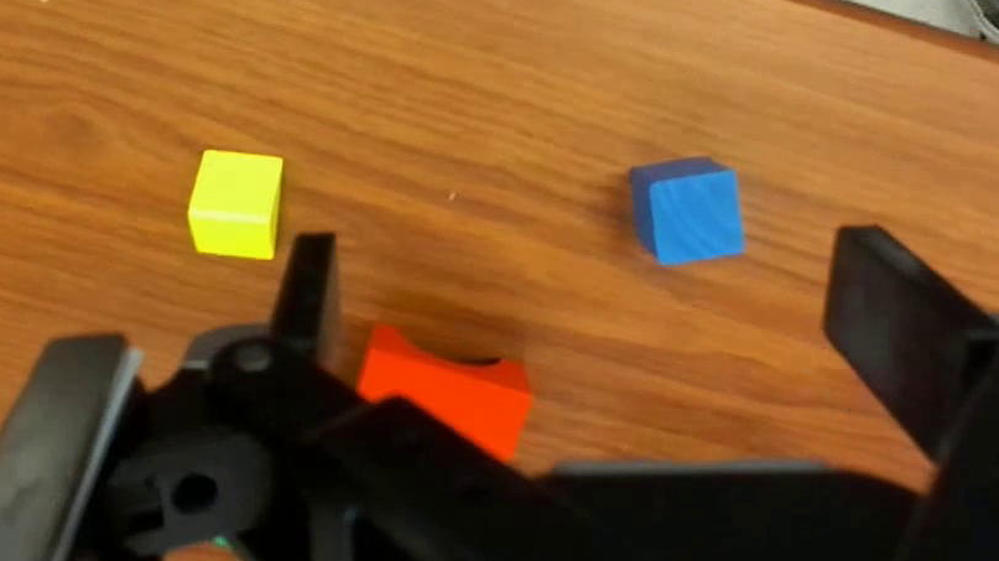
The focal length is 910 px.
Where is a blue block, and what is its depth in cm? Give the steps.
Location: (685, 190)
Edges: (680, 159), (694, 260)
Apparent size = sqrt((694 - 680)^2 + (260 - 159)^2) = 102 px
Actual size: about 3.5 cm
Distance from the camera = focal length * actual size / apparent size = 910 * 3.5 / 102 = 31.2 cm
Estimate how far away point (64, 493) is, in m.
0.089
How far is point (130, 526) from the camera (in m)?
0.109
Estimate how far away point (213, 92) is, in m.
0.336
